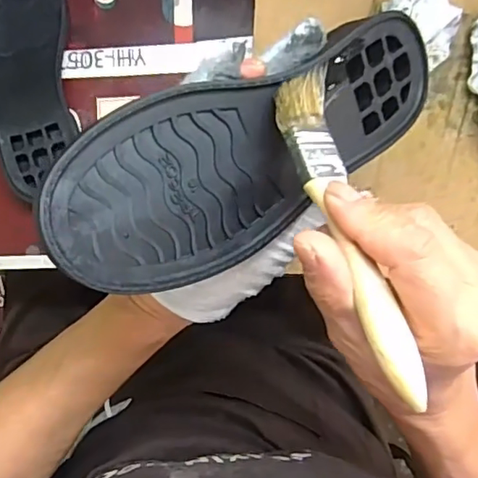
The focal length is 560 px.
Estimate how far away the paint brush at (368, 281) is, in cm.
22.5
